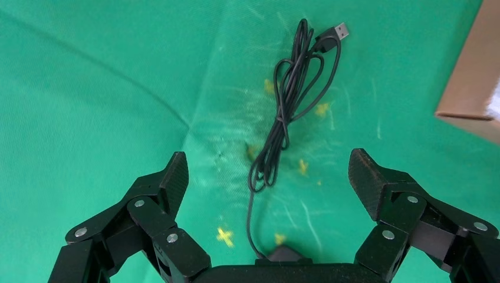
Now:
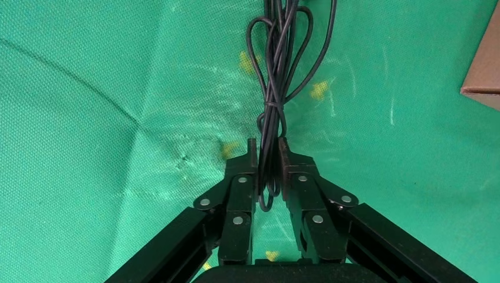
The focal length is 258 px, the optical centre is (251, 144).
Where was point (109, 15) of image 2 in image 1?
[178, 51]
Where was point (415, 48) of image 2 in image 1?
[398, 80]
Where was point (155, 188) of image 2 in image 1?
[197, 177]
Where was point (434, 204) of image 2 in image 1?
hidden
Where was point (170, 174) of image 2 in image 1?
[208, 167]
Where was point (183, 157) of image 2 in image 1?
[219, 154]
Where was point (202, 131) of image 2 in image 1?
[234, 135]
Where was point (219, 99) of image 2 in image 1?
[248, 113]
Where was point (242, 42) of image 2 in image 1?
[266, 73]
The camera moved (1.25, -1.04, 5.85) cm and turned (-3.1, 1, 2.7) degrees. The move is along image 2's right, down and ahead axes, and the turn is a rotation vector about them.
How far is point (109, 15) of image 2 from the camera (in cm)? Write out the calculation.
Same point in image 1: (178, 51)
Lens distortion: small
Without the rotation = (178, 51) rotated by (3.1, -1, -2.7) degrees = (167, 38)
Parallax in x = 167 − 109 = 58 px
Pixels from centre = 167 − 251 = -84 px
Depth = (focal length × move right − pixels from centre × move ahead) / parallax = (258 × 1.25 − (-84) × 5.85) / 58 = (322.5 − (-491.4)) / 58 = 813.9 / 58 = 14.0 cm
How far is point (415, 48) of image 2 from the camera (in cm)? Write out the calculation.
Same point in image 1: (398, 80)
Lens distortion: small
Without the rotation = (398, 80) rotated by (3.1, -1, -2.7) degrees = (391, 59)
Parallax in x = 391 − 415 = -24 px
Pixels from centre = 391 − 251 = 140 px
Depth = (focal length × move right − pixels from centre × move ahead) / parallax = (258 × 1.25 − 140 × 5.85) / (-24) = (322.5 − 819) / (-24) = -496.5 / (-24) = 20.7 cm
